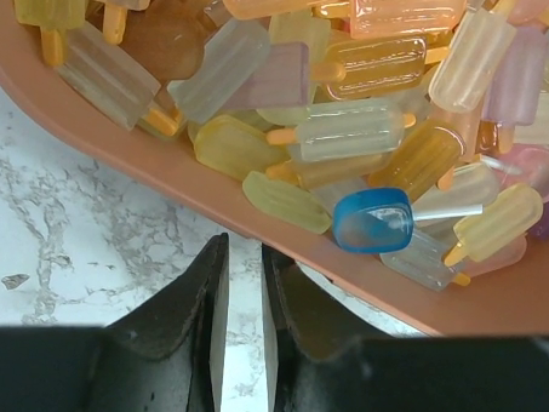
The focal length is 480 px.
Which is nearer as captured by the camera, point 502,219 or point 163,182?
point 163,182

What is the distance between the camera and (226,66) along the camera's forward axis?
111mm

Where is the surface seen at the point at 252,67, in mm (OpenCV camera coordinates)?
(-5, -33, 112)

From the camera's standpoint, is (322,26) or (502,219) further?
(502,219)

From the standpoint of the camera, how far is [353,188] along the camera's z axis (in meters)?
0.14

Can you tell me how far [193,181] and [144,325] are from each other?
46mm

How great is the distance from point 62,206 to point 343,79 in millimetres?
96

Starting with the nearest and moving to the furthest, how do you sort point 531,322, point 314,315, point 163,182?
point 314,315
point 163,182
point 531,322

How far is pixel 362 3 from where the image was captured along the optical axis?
0.11 metres

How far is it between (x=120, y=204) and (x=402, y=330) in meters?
0.12

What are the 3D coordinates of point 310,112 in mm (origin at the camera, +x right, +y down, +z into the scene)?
(9, -24, 121)

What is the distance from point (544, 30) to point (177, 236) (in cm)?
12.7

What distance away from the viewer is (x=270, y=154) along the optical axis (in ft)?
0.43

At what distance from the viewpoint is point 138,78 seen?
109 millimetres

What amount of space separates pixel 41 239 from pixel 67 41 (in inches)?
2.97

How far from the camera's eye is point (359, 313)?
0.612 feet

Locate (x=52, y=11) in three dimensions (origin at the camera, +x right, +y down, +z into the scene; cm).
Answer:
(-4.8, -4.2, 9.7)

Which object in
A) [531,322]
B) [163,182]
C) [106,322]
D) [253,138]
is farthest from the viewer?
[106,322]

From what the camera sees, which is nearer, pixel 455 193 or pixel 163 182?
pixel 163 182

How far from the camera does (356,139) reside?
123 mm

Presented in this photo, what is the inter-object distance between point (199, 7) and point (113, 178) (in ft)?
0.21

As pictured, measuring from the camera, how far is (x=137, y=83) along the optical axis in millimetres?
110

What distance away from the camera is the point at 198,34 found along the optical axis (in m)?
0.11
